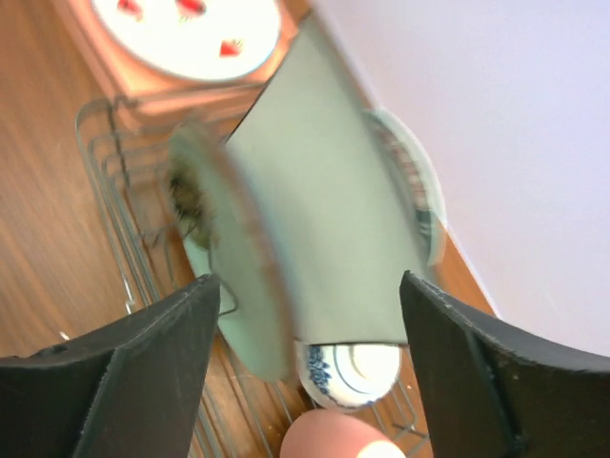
Is the fingertip distance to the rack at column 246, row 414 shorter than 0.48 m?
yes
